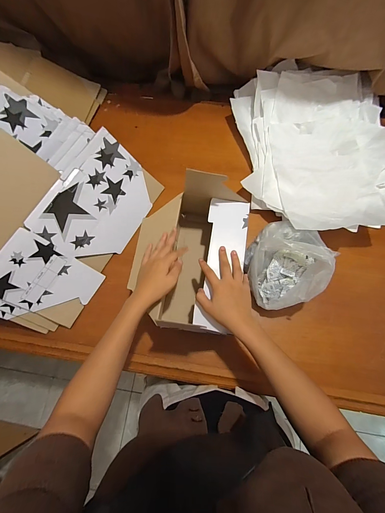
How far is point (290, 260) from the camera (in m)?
0.458
